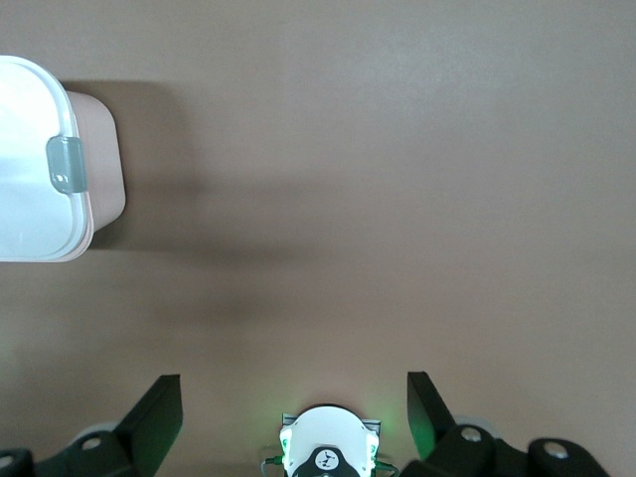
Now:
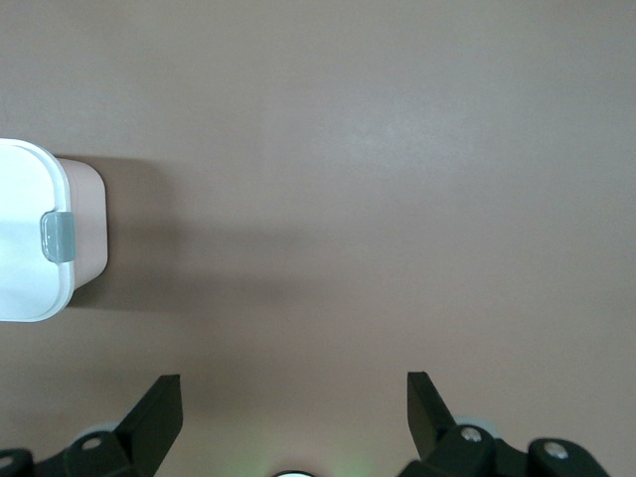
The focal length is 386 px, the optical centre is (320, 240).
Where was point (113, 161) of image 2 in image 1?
[120, 91]
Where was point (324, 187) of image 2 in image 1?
[350, 110]
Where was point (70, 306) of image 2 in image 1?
[92, 248]
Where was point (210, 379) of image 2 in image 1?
[238, 317]
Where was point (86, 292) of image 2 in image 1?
[107, 235]
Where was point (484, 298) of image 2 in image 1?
[525, 227]
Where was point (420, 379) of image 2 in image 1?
on the gripper
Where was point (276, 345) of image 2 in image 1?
[304, 282]
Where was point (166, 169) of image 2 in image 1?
[177, 97]
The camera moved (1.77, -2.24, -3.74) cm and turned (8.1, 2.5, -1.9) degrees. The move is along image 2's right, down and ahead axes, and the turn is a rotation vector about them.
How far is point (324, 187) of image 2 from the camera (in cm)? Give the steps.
Same point in image 1: (350, 110)
Lens distortion: small
Corrected for the turn = (350, 110) rotated by (-8.1, -2.5, 1.9) degrees = (336, 169)
Disparity in y = 169 - 187 = -18 px
Pixels from centre = 169 - 240 = -71 px
Depth = (focal length × move down - pixels from centre × move ahead) / disparity = (386 × (-2.24) - (-71) × (-3.74)) / (-18) = (-864.64 - 265.54) / (-18) = -1130.18 / (-18) = 62.8 cm
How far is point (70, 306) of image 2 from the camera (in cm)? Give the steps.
Same point in image 1: (92, 248)
Lens distortion: small
Corrected for the turn = (92, 248) rotated by (-8.1, -2.5, 1.9) degrees = (65, 296)
Disparity in y = 296 - 306 = -10 px
Pixels from centre = 296 - 240 = 56 px
Depth = (focal length × move down - pixels from centre × move ahead) / disparity = (386 × (-2.24) - 56 × (-3.74)) / (-10) = (-864.64 - (-209.44)) / (-10) = -655.2 / (-10) = 65.5 cm
